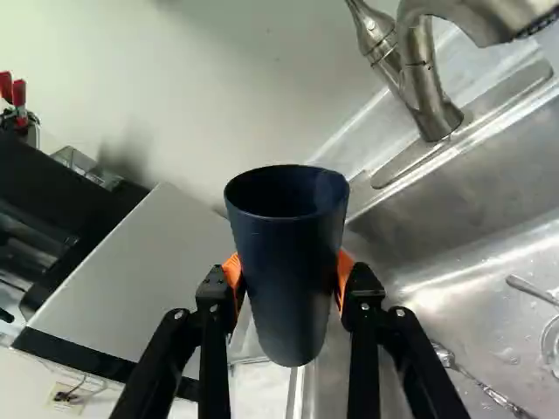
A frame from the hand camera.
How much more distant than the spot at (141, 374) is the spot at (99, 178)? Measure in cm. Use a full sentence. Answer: Along the optical axis, the spot at (99, 178) is offset behind the spot at (141, 374) by 37.7 cm.
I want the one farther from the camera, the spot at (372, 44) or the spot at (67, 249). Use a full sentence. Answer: When the spot at (372, 44) and the spot at (67, 249) are compared by camera distance, the farther is the spot at (67, 249).
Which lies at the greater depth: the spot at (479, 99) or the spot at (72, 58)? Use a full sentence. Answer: Of the spot at (479, 99) and the spot at (72, 58), the camera is farther from the spot at (72, 58).
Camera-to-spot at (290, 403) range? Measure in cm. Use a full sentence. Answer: The distance from the camera to the spot at (290, 403) is 26.8 cm.
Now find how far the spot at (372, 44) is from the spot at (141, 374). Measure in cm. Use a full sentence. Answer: As the crow flies, the spot at (141, 374) to the spot at (372, 44) is 36.5 cm.
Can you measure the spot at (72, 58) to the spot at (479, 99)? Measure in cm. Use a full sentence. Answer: The vector from the spot at (72, 58) to the spot at (479, 99) has a length of 74.8 cm.
